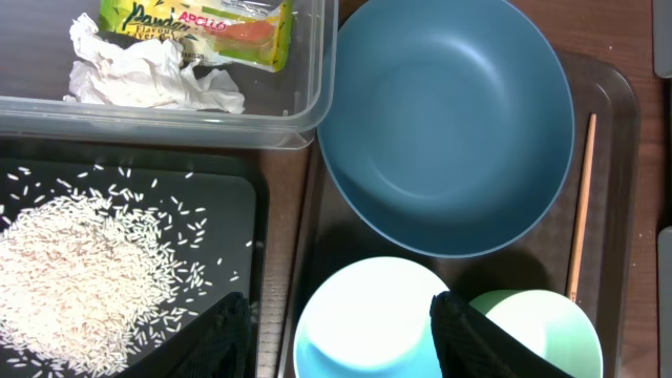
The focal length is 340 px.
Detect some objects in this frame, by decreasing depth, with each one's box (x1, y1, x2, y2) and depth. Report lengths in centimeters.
1. wooden chopstick: [566, 113, 596, 302], 31.3 cm
2. blue bowl: [318, 0, 574, 257], 29.5 cm
3. green cup: [470, 290, 603, 378], 28.9 cm
4. light blue cup: [294, 257, 448, 378], 27.3 cm
5. brown tray: [277, 51, 639, 378], 27.2 cm
6. clear plastic container: [0, 0, 338, 148], 26.6 cm
7. black tray: [0, 140, 269, 378], 25.9 cm
8. yellow green snack packet: [99, 0, 292, 71], 24.4 cm
9. white rice pile: [0, 194, 177, 376], 23.5 cm
10. crumpled white tissue: [64, 14, 245, 113], 21.4 cm

